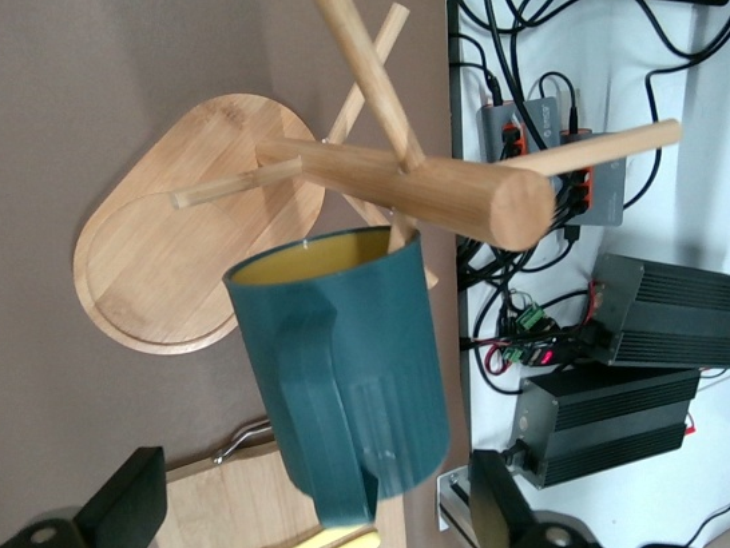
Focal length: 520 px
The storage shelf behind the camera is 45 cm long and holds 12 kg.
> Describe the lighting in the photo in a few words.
Bright enough, with soft shadows.
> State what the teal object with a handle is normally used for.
It is a mug, normally used for drinking beverages.
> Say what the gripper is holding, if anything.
The gripper is not holding anything; its jaws are wide apart.
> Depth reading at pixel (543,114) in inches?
18.3 in.
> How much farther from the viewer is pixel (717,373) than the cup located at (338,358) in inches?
24.1 in.
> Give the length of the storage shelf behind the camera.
The storage shelf is 45 cm long.
